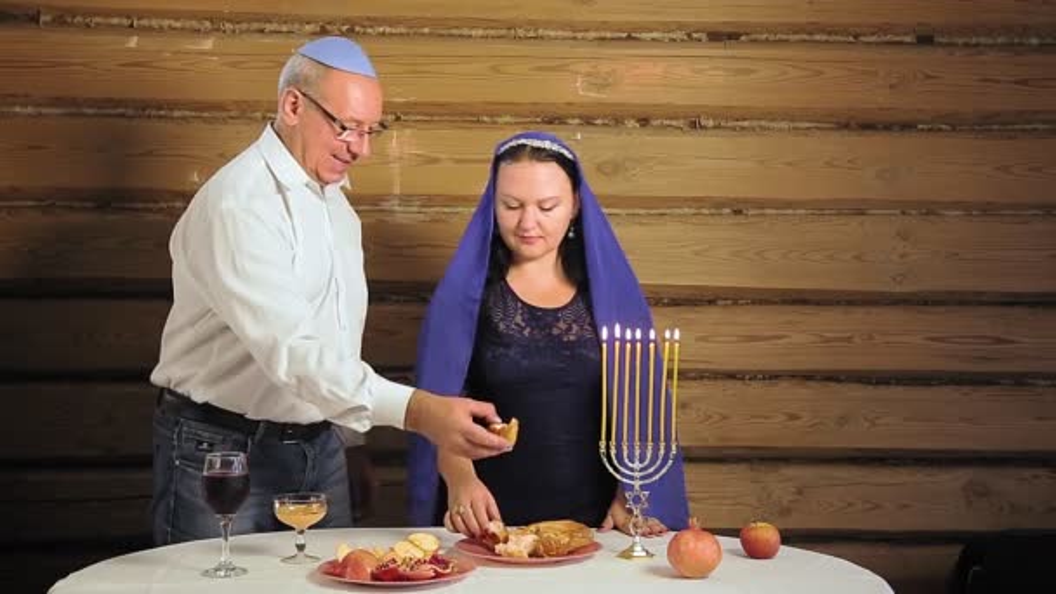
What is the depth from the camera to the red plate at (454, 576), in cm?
313.1
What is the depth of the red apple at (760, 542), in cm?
340.4
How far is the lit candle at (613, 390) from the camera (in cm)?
395.3
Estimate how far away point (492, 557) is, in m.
3.387
